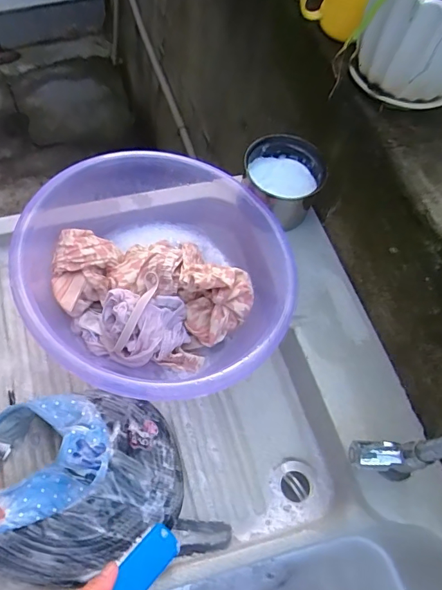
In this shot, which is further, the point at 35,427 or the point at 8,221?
the point at 8,221

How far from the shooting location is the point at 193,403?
0.541 m

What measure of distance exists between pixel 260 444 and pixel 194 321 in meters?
0.173

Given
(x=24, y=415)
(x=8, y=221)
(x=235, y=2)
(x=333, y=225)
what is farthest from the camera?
(x=235, y=2)

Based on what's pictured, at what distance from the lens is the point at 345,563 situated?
0.557m

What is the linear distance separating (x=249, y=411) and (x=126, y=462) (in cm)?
18.7

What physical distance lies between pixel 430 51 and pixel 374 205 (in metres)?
0.155

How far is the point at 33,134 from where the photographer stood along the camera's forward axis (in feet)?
5.229

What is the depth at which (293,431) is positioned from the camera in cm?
56.4

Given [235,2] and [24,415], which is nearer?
[24,415]

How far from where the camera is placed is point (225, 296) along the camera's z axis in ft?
1.664

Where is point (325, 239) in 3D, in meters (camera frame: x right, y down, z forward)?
(0.139, -0.073, 0.636)

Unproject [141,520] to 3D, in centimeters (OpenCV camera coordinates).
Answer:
(-8.4, 23.8, 44.5)

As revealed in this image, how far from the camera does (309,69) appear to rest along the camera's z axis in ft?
2.074

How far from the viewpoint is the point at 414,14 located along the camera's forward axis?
0.440 metres

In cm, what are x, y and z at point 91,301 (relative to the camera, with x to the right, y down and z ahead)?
(-16.6, 0.9, 54.8)

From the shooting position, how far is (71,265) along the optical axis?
52.8 centimetres

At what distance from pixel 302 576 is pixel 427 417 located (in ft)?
0.815

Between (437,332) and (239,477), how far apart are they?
10.62 inches

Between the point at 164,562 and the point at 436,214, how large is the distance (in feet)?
1.422

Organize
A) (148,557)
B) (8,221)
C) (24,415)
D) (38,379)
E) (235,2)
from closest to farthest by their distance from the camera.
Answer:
(148,557) < (24,415) < (38,379) < (8,221) < (235,2)

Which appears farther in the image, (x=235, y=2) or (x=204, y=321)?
(x=235, y=2)

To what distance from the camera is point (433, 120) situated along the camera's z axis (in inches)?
21.00
